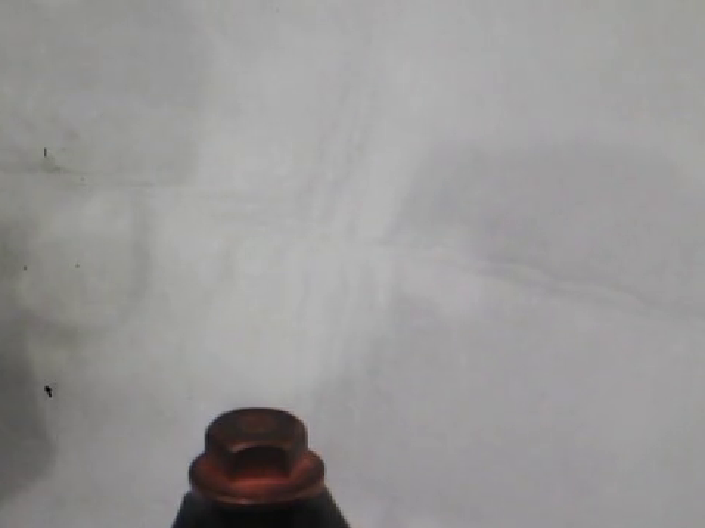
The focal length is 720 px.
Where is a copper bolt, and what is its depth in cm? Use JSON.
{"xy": [255, 463], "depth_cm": 9.9}
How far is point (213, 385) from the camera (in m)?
0.252
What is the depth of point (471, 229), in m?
0.262
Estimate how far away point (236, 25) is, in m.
0.276
